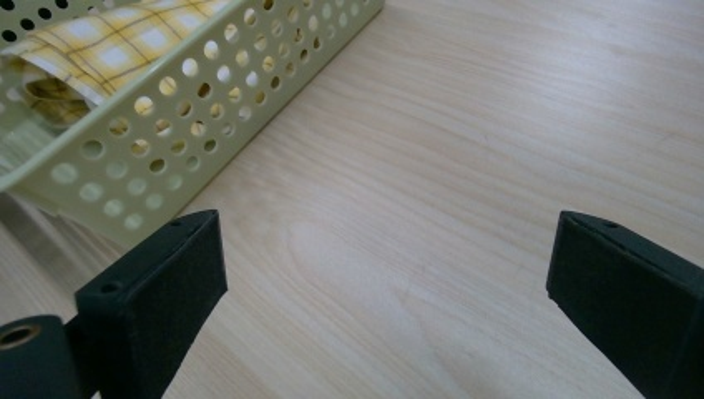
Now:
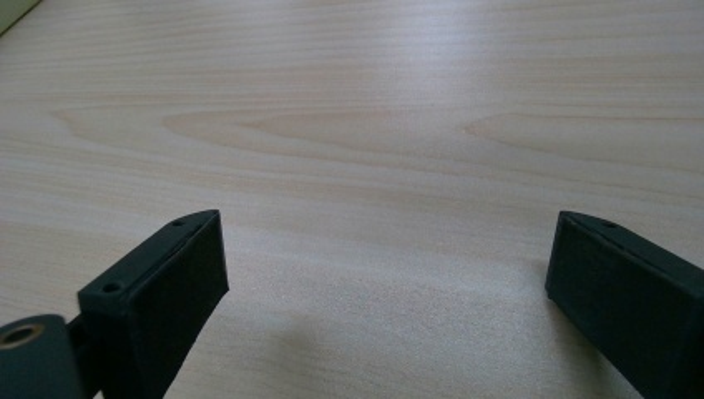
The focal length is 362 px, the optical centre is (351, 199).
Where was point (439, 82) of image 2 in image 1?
out of view
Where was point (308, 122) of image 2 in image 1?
out of view
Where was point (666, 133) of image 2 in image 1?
out of view
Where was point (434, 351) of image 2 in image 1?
out of view
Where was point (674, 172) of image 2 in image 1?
out of view
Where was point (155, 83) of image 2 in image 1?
[540, 322]
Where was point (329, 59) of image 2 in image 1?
out of view
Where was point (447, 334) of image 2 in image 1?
out of view
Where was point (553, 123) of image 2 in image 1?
out of view
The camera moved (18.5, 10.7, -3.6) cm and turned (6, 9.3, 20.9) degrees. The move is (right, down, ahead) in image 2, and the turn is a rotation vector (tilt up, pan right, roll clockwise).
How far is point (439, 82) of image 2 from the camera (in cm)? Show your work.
In image 1: out of view, so can't triangulate
Depth by eye ≈ 15.4 cm
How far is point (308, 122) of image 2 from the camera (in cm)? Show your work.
In image 1: out of view, so can't triangulate
Depth by eye ≈ 15.8 cm
